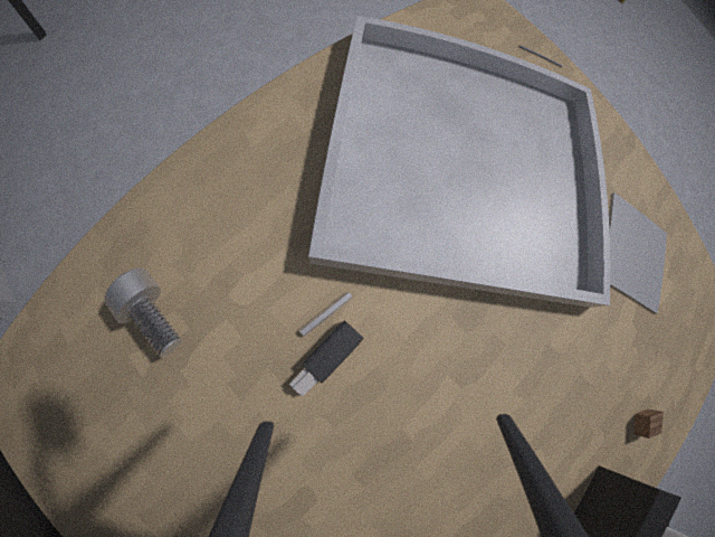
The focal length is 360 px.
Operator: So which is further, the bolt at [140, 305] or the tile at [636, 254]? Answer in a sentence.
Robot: Comparing how far the bolt at [140, 305] and the tile at [636, 254] are from the camera, the farther is the tile.
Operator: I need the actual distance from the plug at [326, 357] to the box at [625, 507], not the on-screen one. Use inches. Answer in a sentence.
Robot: The 3D distance between the plug at [326, 357] and the box at [625, 507] comes to 10.8 inches.
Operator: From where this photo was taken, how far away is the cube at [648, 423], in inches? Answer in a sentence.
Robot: By my estimate, the cube at [648, 423] is 9.4 inches from the camera.
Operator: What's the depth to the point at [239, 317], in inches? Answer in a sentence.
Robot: In this image, the depth of the point at [239, 317] is roughly 9.2 inches.
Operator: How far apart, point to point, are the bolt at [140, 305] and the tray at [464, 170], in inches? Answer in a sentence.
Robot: The segment joining the bolt at [140, 305] and the tray at [464, 170] has a length of 9.9 inches.
